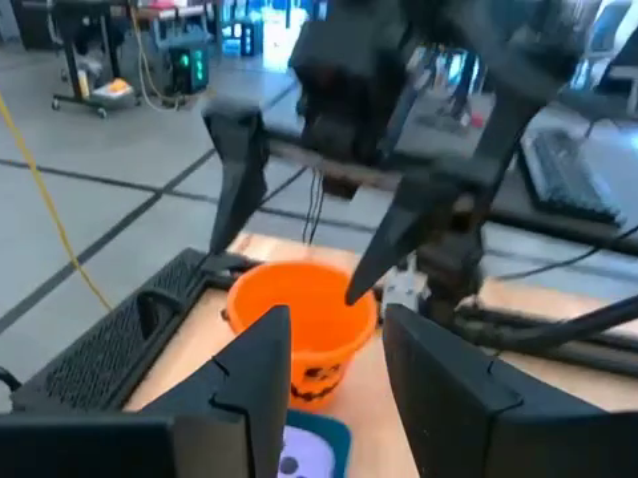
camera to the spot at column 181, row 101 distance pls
Around 4.333 meters.

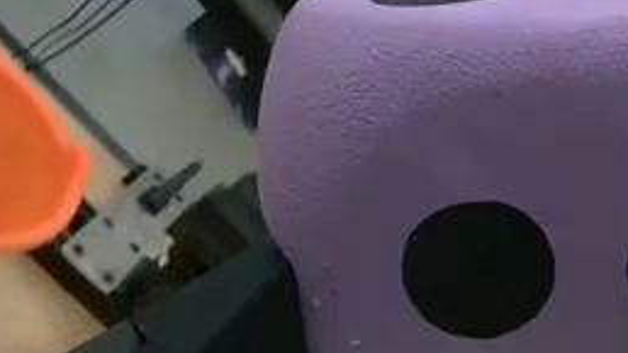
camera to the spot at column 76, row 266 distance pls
Around 0.662 meters.

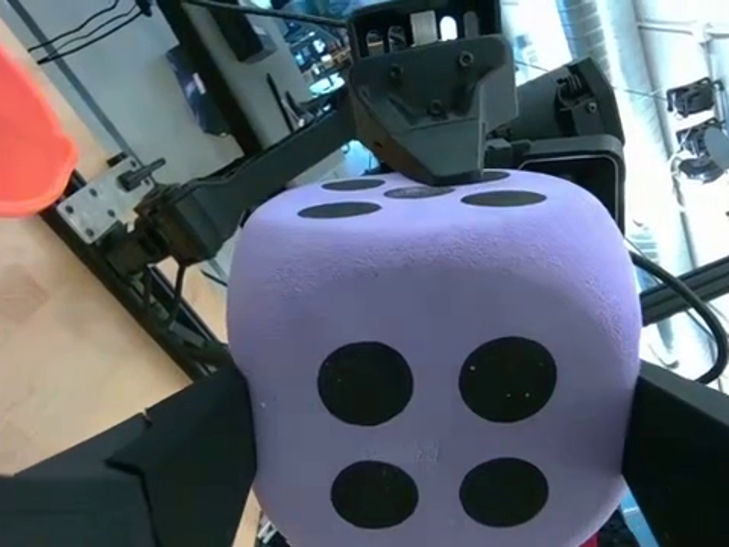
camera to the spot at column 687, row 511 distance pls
Around 0.074 meters.

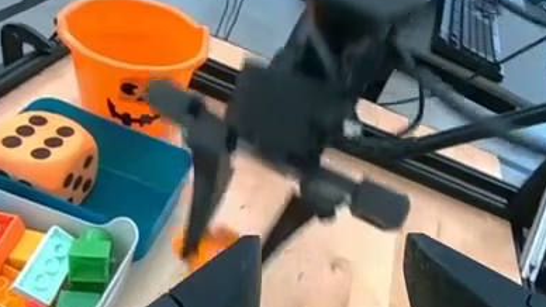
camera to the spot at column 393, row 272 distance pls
Around 0.546 meters.

